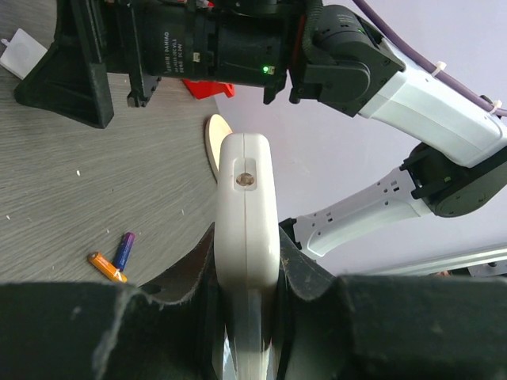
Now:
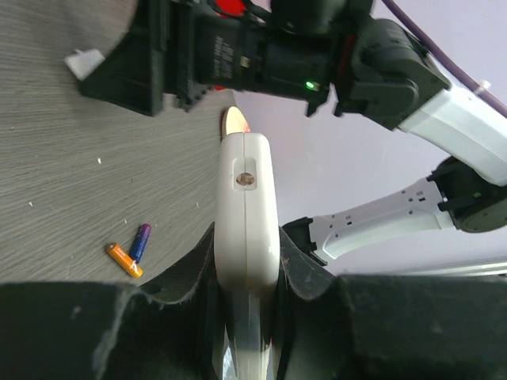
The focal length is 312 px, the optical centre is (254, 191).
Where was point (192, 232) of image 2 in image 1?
[178, 239]
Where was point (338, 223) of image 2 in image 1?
[320, 221]
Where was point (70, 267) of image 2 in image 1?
[51, 277]
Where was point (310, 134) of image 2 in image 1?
[293, 137]
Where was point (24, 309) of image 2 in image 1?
on the gripper
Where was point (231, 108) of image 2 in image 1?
[214, 116]
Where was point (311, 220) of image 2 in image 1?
[295, 220]
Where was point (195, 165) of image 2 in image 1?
[178, 173]
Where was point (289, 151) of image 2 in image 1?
[274, 155]
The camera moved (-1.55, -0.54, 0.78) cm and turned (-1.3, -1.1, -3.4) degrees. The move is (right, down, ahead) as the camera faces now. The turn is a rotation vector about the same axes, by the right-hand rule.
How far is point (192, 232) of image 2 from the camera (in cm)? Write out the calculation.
In image 1: (178, 239)
Lens distortion: small
Without the rotation = (178, 239) rotated by (1.3, 1.1, 3.4) degrees = (182, 227)
Disparity in x = 182 - 192 = -10 px
Pixels from centre = 182 - 254 = -72 px
Depth = (focal length * move right - pixels from centre * move ahead) / disparity = (312 * (-1.55) - (-72) * 0.78) / (-10) = (-483.6 - (-56.16)) / (-10) = -427.44 / (-10) = 42.7 cm
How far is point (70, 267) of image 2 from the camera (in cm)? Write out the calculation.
In image 1: (51, 277)
Lens distortion: small
Without the rotation = (51, 277) rotated by (1.3, 1.1, 3.4) degrees = (56, 257)
Disparity in x = 56 - 70 = -14 px
Pixels from centre = 56 - 254 = -198 px
Depth = (focal length * move right - pixels from centre * move ahead) / disparity = (312 * (-1.55) - (-198) * 0.78) / (-14) = (-483.6 - (-154.44)) / (-14) = -329.16 / (-14) = 23.5 cm
